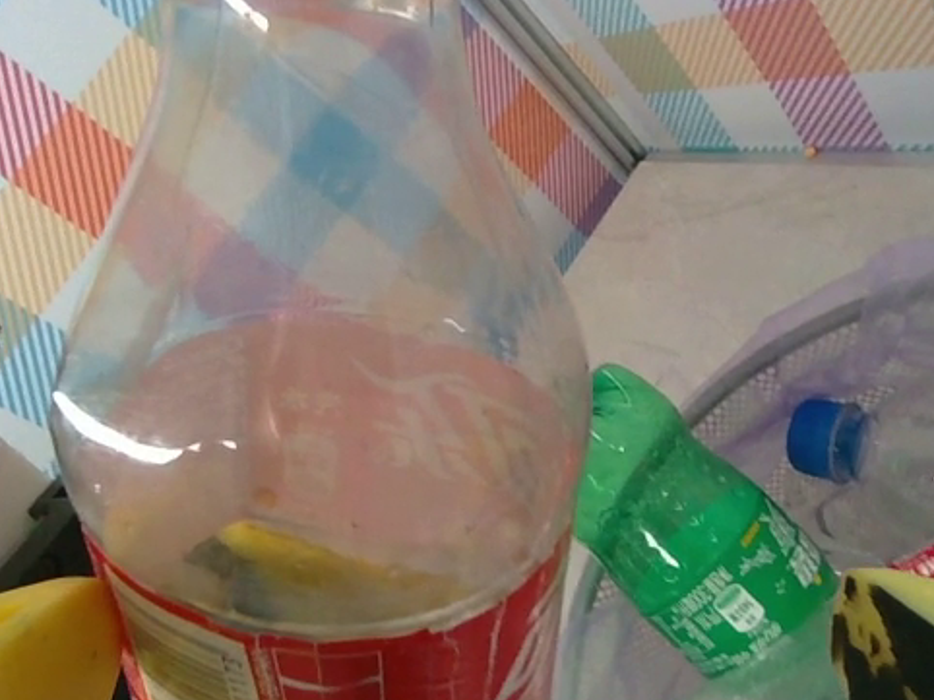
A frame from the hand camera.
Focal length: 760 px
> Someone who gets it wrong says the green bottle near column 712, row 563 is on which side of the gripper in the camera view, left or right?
left
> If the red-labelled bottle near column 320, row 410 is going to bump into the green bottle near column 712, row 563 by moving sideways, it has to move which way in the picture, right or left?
right
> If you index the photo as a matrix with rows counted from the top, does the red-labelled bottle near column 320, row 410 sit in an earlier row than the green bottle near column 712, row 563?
yes
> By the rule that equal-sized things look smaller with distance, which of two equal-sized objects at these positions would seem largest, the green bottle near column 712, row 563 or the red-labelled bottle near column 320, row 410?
the red-labelled bottle
